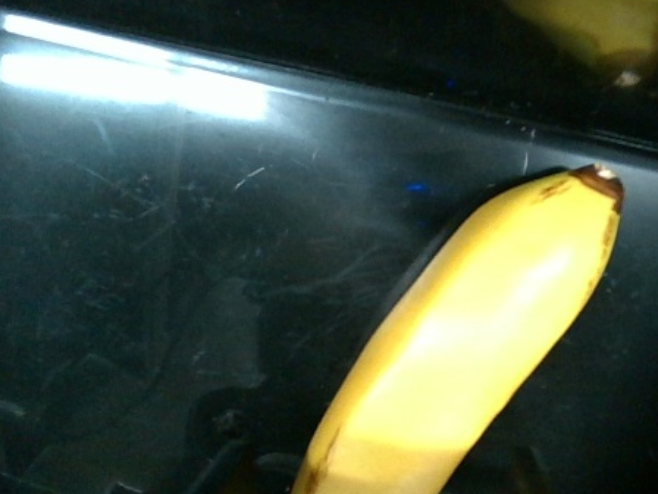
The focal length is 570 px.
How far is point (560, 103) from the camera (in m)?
0.137
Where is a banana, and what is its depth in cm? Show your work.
Position in the image: (470, 355)
Opposite edges: (362, 349), (490, 423)
Apparent size = √((490 - 362)² + (423 - 349)²) = 148 px
Actual size ≈ 3.6 cm
Depth = focal length × actual size / apparent size = 570 × 3.6 / 148 = 13.9 cm
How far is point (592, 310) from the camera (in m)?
0.167
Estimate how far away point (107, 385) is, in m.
0.179
